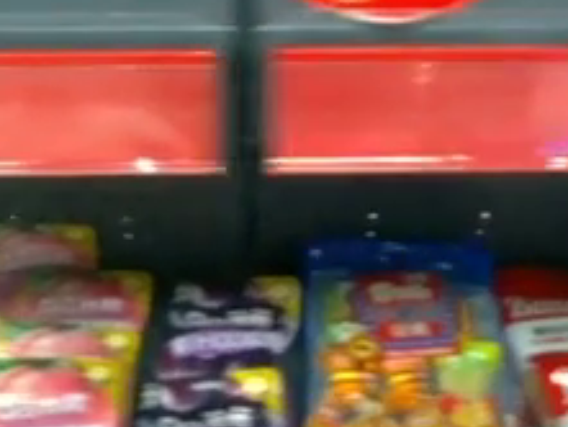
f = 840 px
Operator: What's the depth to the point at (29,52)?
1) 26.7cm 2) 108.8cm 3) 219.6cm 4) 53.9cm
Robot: 1
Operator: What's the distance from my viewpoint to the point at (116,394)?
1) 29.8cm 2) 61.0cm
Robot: 2
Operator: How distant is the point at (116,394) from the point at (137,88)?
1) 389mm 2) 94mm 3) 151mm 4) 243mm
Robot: 1
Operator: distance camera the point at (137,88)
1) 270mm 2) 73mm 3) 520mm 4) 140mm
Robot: 1
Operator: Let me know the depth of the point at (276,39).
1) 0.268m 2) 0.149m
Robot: 1
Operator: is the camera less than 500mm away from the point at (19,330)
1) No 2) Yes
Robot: 1
